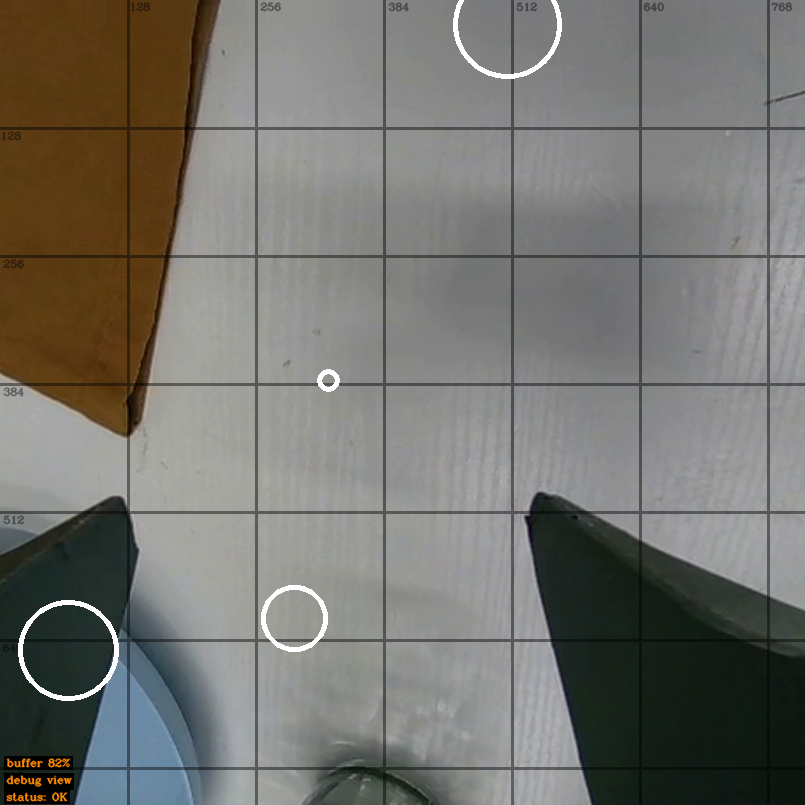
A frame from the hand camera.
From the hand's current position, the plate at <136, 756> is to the left.
